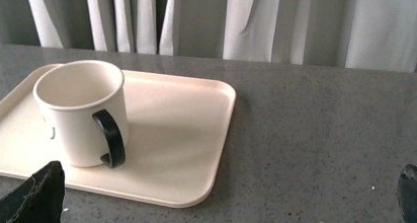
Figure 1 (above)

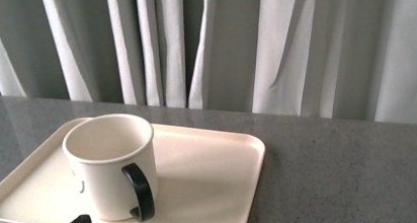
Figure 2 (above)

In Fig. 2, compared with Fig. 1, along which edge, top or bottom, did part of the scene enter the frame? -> top
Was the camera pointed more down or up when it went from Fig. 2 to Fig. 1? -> down
